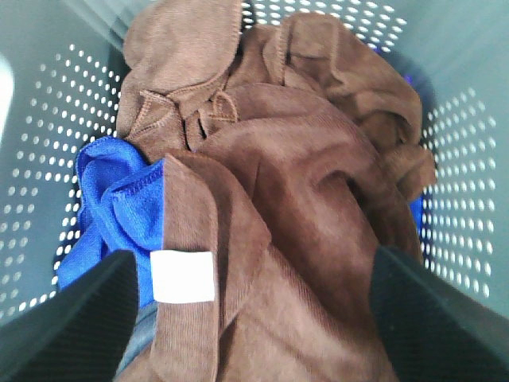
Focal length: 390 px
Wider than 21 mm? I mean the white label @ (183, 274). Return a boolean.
true
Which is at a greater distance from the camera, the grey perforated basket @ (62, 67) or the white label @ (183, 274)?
grey perforated basket
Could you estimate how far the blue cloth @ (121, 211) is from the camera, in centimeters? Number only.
25.1
